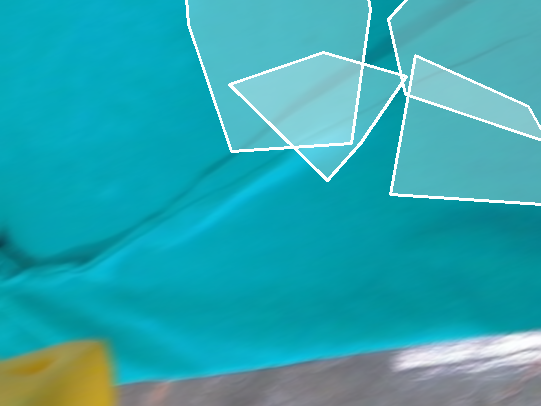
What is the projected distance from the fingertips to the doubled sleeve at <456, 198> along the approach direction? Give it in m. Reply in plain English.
The doubled sleeve at <456, 198>: 0.088 metres.

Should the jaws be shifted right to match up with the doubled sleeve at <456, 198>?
yes

